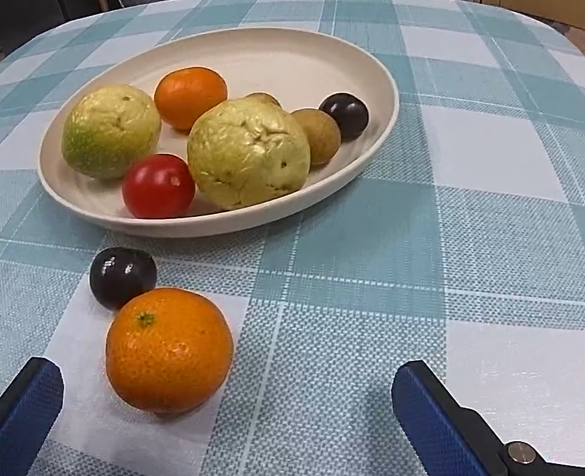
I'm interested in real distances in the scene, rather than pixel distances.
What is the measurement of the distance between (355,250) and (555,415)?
110 millimetres

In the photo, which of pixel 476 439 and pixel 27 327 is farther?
pixel 27 327

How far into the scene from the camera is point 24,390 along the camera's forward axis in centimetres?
7.9

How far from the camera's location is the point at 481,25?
1.195 ft

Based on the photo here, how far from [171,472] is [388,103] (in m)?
0.201

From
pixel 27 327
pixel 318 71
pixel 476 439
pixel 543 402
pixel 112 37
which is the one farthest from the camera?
pixel 112 37

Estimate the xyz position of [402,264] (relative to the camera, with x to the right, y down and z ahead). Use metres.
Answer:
(0.047, 0.011, 0.171)

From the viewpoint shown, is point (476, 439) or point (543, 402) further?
point (543, 402)

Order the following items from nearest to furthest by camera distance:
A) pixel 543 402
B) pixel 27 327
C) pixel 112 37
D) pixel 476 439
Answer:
pixel 476 439
pixel 543 402
pixel 27 327
pixel 112 37

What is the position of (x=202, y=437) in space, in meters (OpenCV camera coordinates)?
(-0.029, 0.068, 0.125)

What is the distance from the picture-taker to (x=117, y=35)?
408 millimetres

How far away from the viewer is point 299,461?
0.119 metres

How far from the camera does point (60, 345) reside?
5.85 inches

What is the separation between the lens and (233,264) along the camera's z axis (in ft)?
0.572

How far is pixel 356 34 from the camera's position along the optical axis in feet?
1.119

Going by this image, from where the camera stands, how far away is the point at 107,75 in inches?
10.27

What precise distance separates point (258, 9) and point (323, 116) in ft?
0.984

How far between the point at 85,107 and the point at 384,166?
0.514ft

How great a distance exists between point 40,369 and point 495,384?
15.0 centimetres

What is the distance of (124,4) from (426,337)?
212.4 cm

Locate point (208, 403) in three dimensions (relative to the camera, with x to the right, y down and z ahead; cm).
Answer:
(-2.8, 5.8, 13.3)

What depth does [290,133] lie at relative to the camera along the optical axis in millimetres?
161

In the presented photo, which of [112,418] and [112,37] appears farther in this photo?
[112,37]
